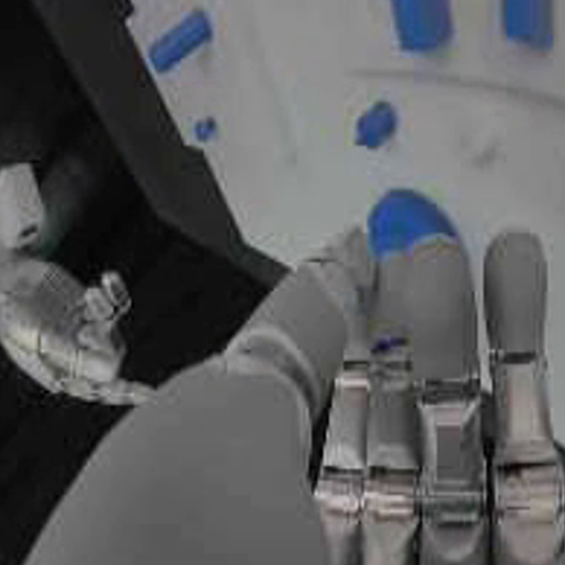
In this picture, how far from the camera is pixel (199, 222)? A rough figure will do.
22 in
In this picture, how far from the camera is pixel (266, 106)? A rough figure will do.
9 in
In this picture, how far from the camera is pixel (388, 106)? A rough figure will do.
7 in
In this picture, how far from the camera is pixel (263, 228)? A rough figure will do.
15 in
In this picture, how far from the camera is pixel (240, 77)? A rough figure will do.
9 in
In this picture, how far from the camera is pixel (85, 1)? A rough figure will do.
15 in
